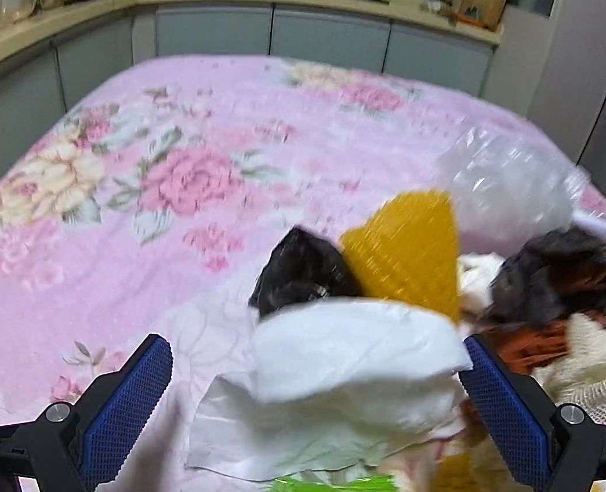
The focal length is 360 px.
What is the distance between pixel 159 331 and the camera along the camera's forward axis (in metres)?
0.16

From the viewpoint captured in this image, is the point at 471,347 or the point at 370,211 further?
the point at 370,211

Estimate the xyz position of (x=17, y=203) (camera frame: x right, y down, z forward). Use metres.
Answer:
(-0.219, -0.031, 0.208)

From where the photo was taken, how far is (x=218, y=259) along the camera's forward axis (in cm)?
19.9

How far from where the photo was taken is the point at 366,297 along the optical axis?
138 mm

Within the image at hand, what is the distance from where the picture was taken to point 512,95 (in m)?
0.91

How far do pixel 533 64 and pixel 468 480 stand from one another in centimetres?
110.5

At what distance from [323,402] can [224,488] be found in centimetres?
5.7

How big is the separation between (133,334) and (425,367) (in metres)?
0.13

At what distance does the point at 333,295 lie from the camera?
0.14 meters

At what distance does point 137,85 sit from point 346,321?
0.40 metres

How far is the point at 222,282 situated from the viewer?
188mm

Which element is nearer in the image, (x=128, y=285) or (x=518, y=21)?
(x=128, y=285)

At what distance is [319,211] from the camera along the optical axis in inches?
9.48

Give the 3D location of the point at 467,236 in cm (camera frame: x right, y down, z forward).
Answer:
(9.5, -0.5, 19.2)

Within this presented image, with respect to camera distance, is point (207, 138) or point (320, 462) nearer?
point (320, 462)

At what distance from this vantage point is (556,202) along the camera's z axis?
0.18 meters

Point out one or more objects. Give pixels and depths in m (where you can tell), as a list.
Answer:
- cream knitted mesh wad [603, 372]
- crumpled white tissue [348, 378]: 0.093 m
- crinkled black bag [298, 270]: 0.152 m
- clear bubbly plastic bag [510, 186]
- rust-brown crumpled paper [533, 343]: 0.126 m
- quilted pink floral bedspread [110, 204]: 0.222 m
